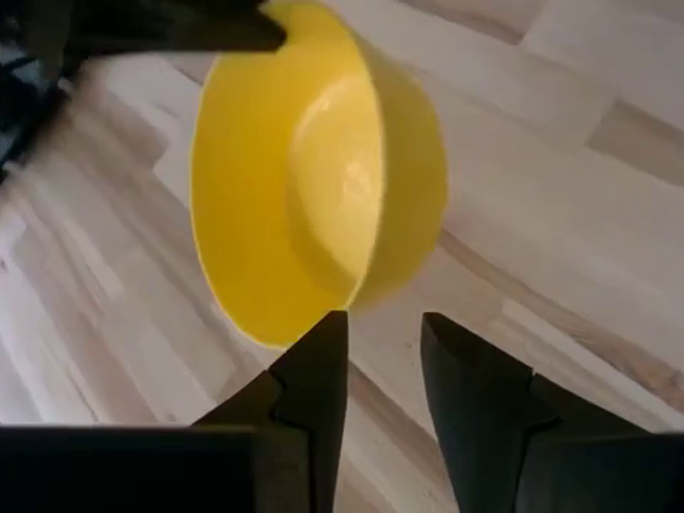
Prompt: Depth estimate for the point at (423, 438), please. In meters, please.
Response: Looks like 0.254 meters.

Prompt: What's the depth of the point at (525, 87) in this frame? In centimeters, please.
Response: It's 28.2 centimeters away.

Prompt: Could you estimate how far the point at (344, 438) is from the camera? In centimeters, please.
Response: Somewhere near 27.4 centimeters.

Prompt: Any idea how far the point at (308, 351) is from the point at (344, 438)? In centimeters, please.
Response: Best guess: 21.3 centimeters.

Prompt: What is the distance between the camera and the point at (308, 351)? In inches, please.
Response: 3.3 inches, roughly.

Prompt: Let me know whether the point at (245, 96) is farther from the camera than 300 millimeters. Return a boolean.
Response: false

